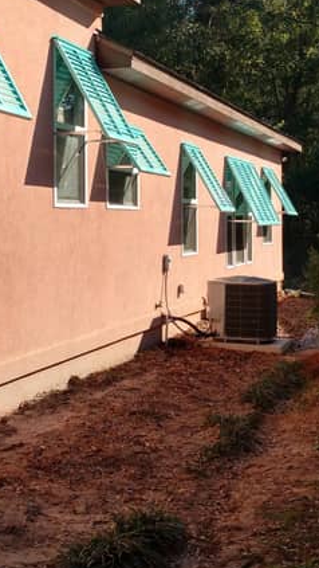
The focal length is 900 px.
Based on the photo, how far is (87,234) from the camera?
11330 mm

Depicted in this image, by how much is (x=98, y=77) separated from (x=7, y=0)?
254cm

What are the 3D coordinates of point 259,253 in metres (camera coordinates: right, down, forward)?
(2.38, -0.76, 21.92)

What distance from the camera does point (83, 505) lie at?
6.19 metres

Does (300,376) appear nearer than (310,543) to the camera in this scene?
No

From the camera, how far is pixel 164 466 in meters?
7.29

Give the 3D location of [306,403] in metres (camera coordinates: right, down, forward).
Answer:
(1.56, 1.26, 10.03)

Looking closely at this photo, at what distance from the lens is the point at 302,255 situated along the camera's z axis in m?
34.5

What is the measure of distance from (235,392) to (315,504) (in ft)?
14.5

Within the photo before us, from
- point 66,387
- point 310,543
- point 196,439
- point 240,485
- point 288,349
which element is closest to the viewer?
point 310,543

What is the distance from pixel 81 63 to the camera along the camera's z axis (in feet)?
35.2

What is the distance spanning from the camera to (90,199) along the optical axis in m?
11.4

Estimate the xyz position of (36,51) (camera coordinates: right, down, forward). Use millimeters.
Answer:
(-1347, -2554, 9714)

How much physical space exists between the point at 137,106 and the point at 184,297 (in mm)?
3738

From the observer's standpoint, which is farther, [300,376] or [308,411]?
[300,376]

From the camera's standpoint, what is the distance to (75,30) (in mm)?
10912

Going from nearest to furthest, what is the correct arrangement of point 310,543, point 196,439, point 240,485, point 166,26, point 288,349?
1. point 310,543
2. point 240,485
3. point 196,439
4. point 288,349
5. point 166,26

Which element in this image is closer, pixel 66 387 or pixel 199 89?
pixel 66 387

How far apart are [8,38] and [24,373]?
3.46 metres

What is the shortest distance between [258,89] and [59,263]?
25.5 m

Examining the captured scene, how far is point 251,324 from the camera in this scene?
1448 centimetres

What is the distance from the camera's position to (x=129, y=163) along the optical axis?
42.5ft

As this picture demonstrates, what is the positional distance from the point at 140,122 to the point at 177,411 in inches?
215
